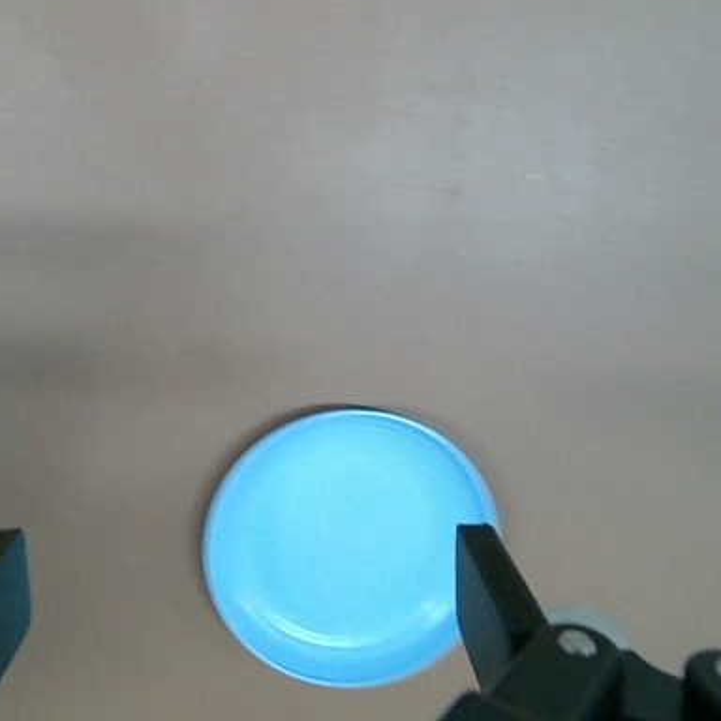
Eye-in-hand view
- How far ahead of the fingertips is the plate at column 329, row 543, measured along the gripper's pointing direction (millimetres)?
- 324mm
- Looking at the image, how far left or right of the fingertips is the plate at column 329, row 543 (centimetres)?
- 4.1cm to the right
